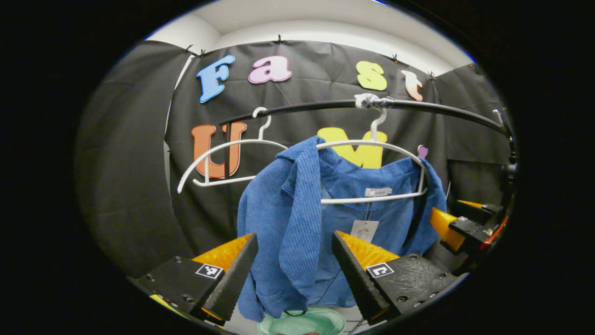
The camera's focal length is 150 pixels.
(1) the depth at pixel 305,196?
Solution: I'd estimate 15.0cm.
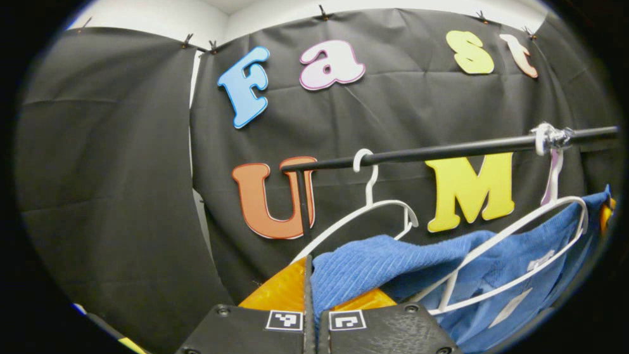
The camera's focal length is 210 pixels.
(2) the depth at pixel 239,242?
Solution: I'd estimate 64.7cm.
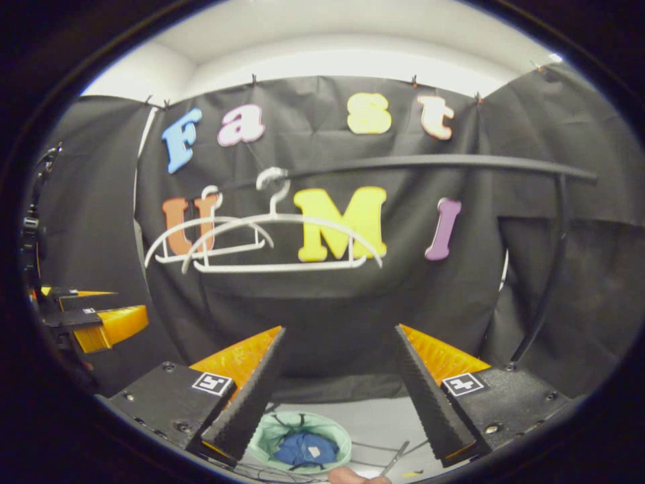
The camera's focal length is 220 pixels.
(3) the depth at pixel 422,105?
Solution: I'd estimate 71.7cm.
